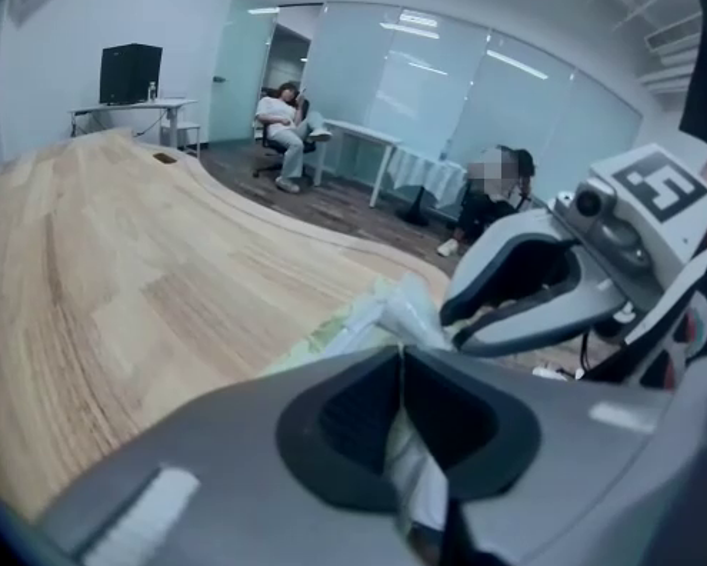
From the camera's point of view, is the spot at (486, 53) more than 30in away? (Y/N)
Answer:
Y
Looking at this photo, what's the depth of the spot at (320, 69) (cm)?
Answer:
Roughly 213.8cm
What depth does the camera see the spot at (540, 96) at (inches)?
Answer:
Roughly 49.3in
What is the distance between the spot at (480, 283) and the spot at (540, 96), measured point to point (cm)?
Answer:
Roughly 306.8cm
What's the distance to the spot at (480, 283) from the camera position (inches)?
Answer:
Roughly 4.5in
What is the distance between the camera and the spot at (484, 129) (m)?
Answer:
Roughly 1.773m
